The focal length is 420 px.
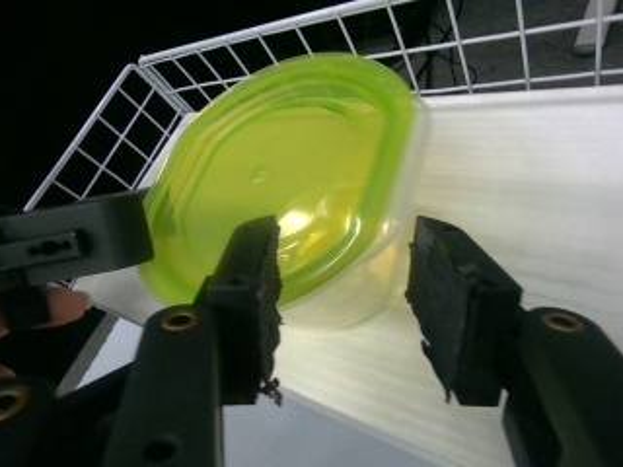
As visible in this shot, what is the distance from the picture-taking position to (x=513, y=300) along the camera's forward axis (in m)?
0.076

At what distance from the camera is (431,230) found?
0.096 m

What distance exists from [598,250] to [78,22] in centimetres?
81.5

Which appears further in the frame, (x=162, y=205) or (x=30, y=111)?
(x=30, y=111)

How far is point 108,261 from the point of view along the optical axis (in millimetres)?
140

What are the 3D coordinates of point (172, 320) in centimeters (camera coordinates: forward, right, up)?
(6.9, -2.3, -1.4)

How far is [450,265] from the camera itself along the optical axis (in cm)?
8.5

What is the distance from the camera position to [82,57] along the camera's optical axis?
0.709 m

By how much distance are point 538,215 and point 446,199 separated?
1.39 inches

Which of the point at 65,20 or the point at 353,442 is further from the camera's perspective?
the point at 65,20

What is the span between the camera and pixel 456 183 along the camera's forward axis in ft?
0.594

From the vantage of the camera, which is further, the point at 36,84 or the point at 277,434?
the point at 36,84

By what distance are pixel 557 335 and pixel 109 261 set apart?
129 millimetres

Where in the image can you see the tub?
[279,185]

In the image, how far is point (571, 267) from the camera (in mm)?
144

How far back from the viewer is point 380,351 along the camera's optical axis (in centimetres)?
15.9

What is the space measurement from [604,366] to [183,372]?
0.060 meters

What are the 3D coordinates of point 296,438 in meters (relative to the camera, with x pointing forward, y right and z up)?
(0.356, -0.012, -0.174)
